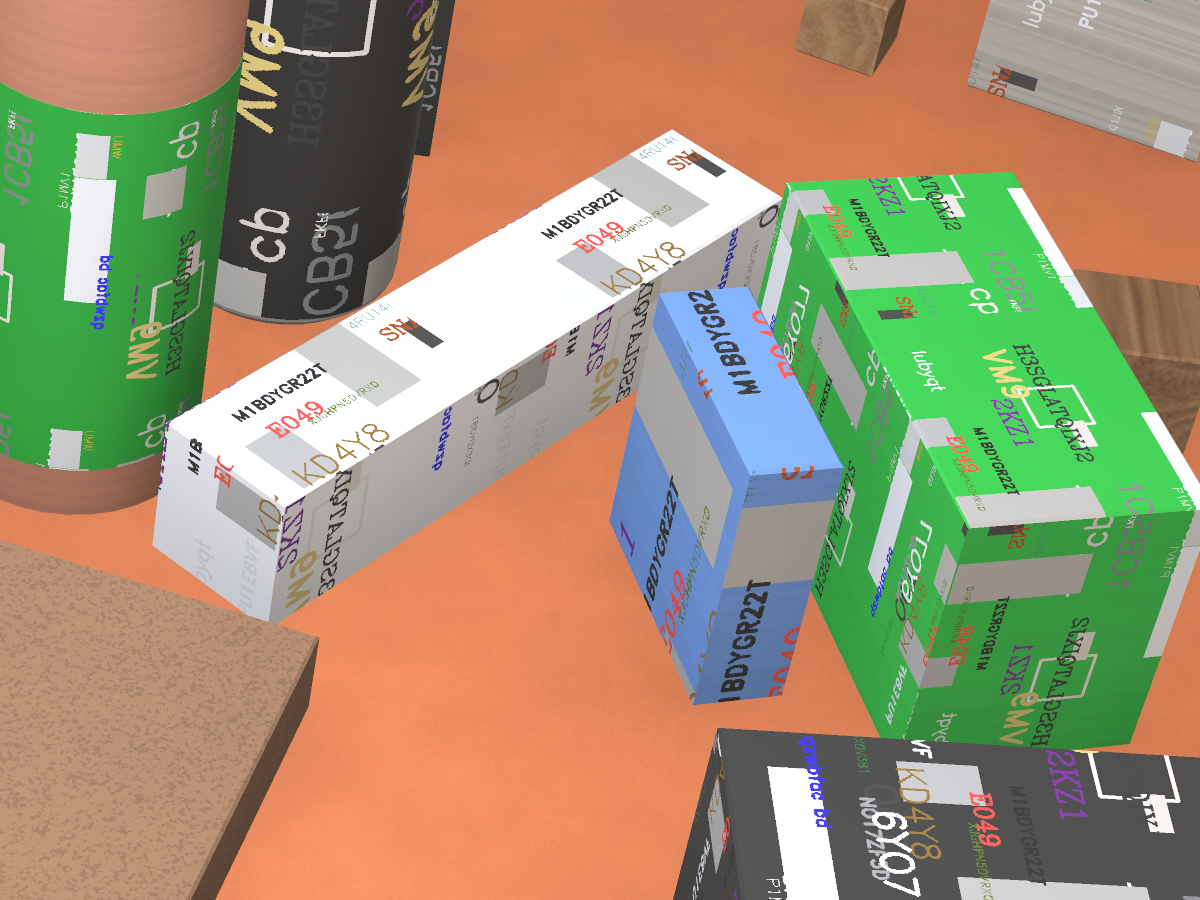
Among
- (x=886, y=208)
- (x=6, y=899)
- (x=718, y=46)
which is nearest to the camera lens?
(x=6, y=899)

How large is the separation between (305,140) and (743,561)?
0.560 feet

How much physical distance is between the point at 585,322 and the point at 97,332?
13.5 cm

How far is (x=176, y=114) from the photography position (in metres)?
0.854

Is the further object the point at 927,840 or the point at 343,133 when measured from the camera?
the point at 343,133

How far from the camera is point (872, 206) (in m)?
0.943

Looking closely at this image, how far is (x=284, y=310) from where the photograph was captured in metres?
0.989

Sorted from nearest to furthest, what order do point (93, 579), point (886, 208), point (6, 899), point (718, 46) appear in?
point (6, 899), point (93, 579), point (886, 208), point (718, 46)

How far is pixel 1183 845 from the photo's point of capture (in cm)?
81.5

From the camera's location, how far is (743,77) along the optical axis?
1.125 metres

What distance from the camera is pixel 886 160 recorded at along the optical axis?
3.620 feet

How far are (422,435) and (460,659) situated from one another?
0.186 feet

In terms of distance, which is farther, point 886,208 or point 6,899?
point 886,208

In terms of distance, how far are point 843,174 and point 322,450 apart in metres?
0.257

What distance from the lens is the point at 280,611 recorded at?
905mm

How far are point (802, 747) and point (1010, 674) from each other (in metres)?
0.092

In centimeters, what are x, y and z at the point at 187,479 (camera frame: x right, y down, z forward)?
(-10.1, 0.7, 89.9)

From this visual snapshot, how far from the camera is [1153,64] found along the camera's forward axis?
3.654ft

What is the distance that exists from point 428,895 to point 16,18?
0.728 ft

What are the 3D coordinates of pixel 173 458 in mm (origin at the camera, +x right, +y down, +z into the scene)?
(-105, 2, 899)

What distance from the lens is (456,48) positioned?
111.1cm

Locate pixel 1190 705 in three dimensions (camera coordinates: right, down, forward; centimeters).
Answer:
(15.1, 6.5, 94.0)
